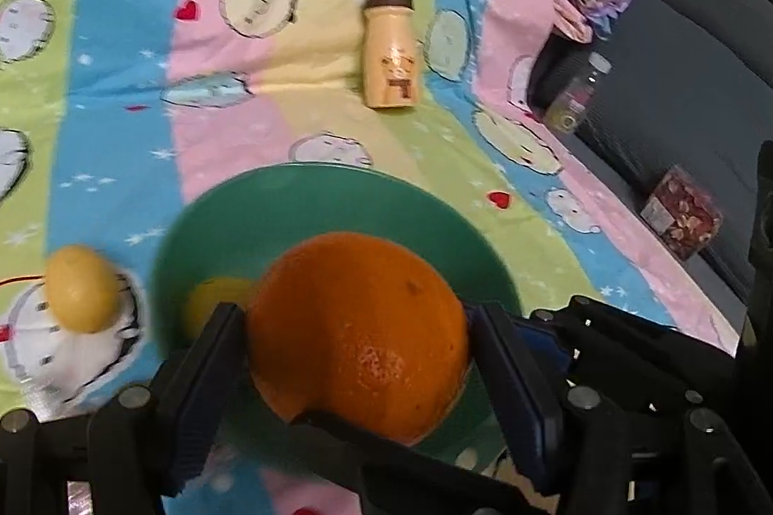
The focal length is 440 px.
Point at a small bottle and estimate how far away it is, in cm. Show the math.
Pixel: (390, 51)
Edge pixels: (362, 39), (416, 34)
Size in pixels = √((416 - 362)² + (39 - 34)²) = 54 px
True size ≈ 6.7 cm
Depth = focal length × true size / size in pixels = 440 × 6.7 / 54 = 54.6 cm
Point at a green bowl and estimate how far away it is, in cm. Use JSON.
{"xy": [335, 179], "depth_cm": 30.6}
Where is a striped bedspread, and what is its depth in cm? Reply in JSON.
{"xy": [114, 18], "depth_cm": 38.6}
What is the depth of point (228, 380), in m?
0.095
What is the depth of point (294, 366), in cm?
9.5
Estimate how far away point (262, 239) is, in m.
0.298
